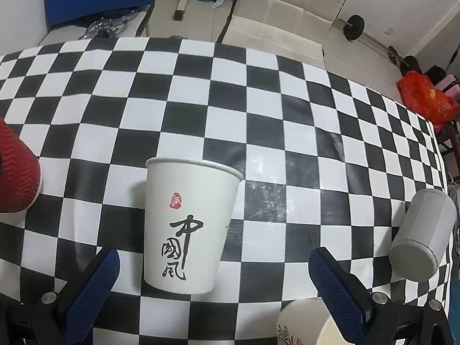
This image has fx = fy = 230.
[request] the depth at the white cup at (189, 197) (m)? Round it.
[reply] 0.13 metres
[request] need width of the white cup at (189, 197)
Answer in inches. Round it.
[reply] 2 inches
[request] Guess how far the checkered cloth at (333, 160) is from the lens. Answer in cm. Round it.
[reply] 24 centimetres
